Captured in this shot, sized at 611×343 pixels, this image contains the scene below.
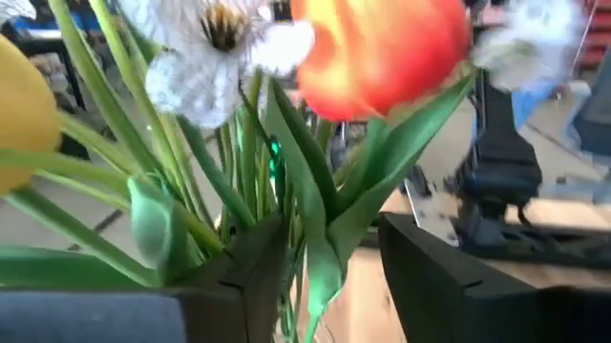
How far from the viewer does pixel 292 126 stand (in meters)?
0.094

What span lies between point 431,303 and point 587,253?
0.480 metres

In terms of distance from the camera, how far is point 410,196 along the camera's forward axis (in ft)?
1.708

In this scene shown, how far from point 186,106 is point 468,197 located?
16.14 inches

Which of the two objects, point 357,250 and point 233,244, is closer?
point 233,244

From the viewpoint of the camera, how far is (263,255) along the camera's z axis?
7.1 cm

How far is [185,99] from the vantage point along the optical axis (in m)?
0.077

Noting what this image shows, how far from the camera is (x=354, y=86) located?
7.5 cm

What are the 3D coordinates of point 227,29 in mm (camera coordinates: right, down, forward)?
(-20, -37, 78)

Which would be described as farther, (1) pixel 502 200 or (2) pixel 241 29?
(1) pixel 502 200

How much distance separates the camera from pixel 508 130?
38.8cm

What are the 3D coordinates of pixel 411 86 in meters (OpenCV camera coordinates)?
(0.025, -0.021, 0.073)

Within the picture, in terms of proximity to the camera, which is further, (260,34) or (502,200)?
(502,200)

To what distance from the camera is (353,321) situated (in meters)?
0.337

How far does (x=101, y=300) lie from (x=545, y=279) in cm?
49.1

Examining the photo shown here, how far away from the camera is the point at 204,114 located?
8.0 cm

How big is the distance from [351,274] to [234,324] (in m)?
0.371

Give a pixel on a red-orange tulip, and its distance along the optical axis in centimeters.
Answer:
(381, 48), 7.1 centimeters
